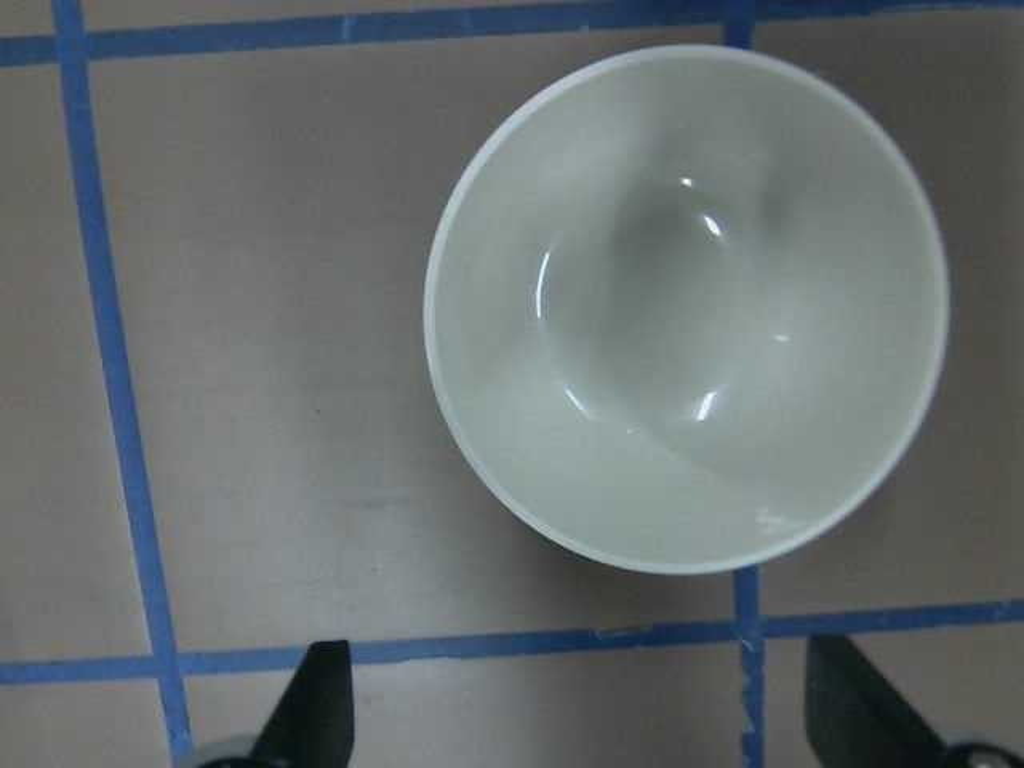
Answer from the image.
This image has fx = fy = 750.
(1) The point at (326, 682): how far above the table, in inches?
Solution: 6.9
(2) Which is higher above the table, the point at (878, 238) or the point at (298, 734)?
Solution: point at (298, 734)
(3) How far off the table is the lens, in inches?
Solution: 11.1
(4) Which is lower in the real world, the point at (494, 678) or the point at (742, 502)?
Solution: point at (494, 678)
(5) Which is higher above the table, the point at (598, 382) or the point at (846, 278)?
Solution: point at (846, 278)
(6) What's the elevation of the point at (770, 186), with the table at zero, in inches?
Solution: 0.8
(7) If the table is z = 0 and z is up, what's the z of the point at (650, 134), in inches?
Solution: 0.8
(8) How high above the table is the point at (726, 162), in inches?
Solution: 0.6
